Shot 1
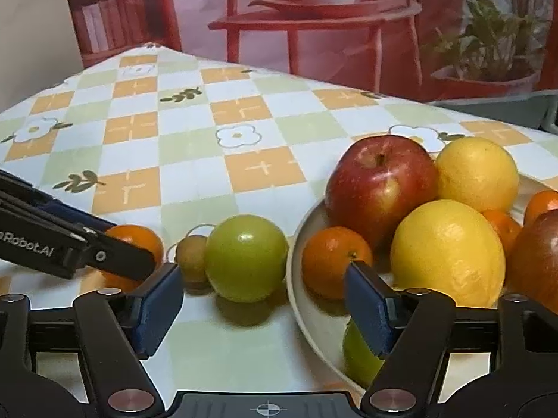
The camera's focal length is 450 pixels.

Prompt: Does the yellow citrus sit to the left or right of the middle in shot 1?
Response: Right

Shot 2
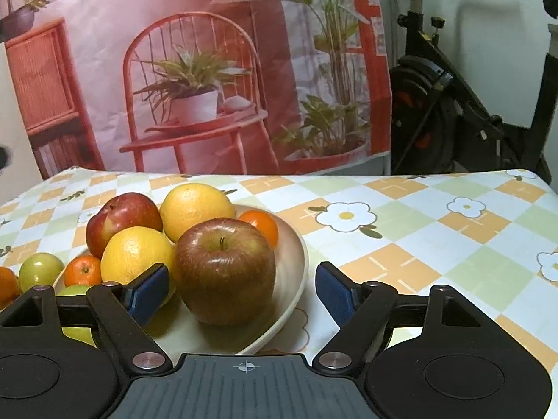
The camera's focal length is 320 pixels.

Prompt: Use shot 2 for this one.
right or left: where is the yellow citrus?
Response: Left

